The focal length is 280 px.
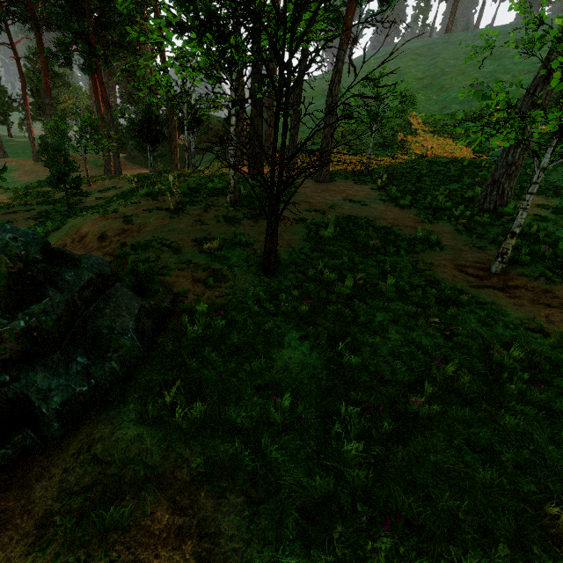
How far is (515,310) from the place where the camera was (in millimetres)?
5262

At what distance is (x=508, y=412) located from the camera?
3311 millimetres

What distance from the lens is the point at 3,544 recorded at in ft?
7.38

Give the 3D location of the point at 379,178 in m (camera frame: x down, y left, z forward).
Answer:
(-5.84, -5.54, 15.90)

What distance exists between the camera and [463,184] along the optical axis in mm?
13297

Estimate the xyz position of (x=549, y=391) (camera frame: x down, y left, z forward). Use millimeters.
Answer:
(1390, -3371, 3543)

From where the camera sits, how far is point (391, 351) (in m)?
4.09

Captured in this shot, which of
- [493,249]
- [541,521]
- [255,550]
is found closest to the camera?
[255,550]

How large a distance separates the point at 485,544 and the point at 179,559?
7.87 feet

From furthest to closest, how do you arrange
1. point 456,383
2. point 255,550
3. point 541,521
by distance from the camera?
1. point 456,383
2. point 541,521
3. point 255,550

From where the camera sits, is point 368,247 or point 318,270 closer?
point 318,270

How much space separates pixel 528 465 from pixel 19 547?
4.56m

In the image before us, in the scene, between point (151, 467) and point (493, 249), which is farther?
point (493, 249)

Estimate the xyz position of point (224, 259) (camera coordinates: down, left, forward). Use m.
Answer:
(-0.49, 1.30, 6.43)

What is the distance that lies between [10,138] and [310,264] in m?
71.6

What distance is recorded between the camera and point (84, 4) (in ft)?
81.3

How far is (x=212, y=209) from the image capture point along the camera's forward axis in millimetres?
9609

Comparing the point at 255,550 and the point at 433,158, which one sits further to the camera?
the point at 433,158

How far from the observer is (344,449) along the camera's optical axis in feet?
8.86

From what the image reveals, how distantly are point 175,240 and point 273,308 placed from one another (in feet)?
12.4

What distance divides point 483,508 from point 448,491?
1.06ft

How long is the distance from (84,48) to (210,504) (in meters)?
37.2

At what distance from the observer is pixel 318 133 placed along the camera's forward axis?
1310 inches
